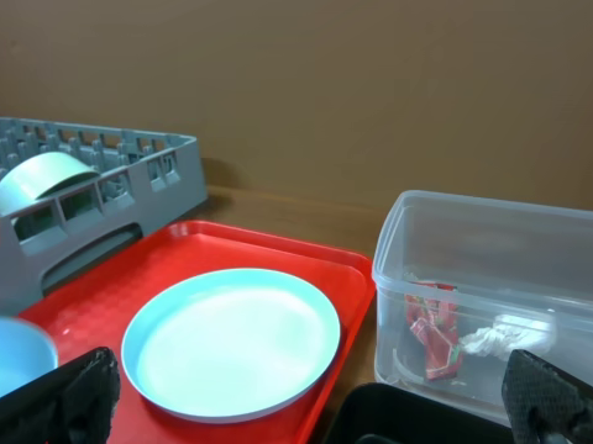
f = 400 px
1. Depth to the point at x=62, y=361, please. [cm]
about 34.5 centimeters
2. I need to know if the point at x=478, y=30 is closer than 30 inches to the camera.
yes
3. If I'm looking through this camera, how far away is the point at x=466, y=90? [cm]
about 51.3 centimeters
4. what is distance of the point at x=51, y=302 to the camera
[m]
about 0.404 meters
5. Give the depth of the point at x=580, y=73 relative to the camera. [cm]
about 45.8 centimeters
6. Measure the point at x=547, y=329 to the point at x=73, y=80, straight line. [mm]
about 838 millimeters
